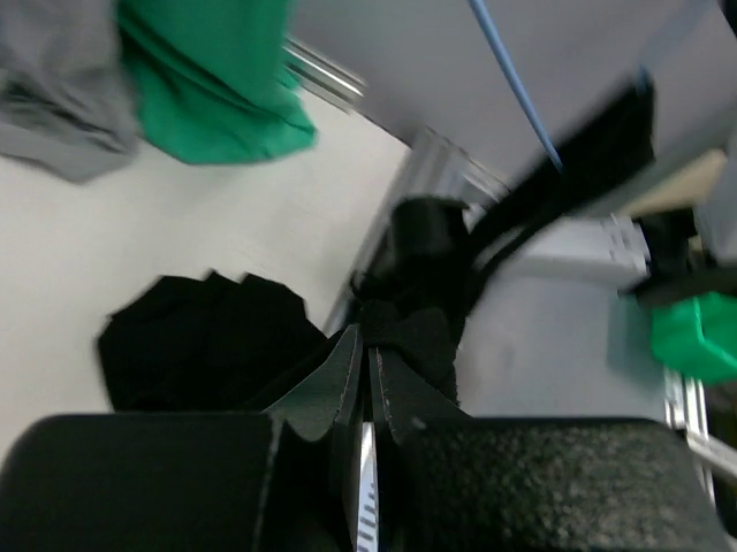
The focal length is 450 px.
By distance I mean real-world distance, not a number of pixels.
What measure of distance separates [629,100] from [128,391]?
0.39m

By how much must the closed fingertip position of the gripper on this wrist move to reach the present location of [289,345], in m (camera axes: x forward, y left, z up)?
(0.295, 0.078, -0.044)

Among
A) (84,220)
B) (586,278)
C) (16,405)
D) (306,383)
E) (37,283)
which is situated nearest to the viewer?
(306,383)

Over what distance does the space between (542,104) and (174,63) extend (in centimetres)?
46.3

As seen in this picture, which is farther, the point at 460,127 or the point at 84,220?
the point at 460,127

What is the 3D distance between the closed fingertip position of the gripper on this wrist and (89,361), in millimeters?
330

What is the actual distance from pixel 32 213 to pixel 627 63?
0.66 m

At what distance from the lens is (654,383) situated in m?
0.68

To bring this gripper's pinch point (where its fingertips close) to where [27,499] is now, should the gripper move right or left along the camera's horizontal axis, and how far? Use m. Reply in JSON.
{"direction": "left", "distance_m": 0.022}

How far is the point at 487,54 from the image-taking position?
0.58m

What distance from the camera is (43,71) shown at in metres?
0.39

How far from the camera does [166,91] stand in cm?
48.8

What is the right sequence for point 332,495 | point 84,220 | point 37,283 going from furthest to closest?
point 84,220 → point 37,283 → point 332,495

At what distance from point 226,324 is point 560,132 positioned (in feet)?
1.72

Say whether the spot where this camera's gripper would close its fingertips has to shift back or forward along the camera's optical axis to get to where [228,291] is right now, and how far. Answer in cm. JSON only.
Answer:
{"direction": "forward", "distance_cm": 29.3}

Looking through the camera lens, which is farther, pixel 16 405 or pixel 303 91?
pixel 303 91

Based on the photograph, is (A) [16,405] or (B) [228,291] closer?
(A) [16,405]

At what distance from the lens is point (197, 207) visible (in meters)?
0.48

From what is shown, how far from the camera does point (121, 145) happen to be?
446 mm

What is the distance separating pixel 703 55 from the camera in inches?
20.11

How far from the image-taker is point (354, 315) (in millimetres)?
501

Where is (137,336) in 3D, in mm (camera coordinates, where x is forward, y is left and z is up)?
(377, 196, -45)

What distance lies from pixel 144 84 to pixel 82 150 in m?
0.10

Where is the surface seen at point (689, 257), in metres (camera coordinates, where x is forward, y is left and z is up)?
(0.440, -0.313, 0.026)

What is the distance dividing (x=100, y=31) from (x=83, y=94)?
0.08 metres

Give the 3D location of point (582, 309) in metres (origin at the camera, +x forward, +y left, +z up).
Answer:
(0.678, -0.318, -0.040)

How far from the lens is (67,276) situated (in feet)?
1.30
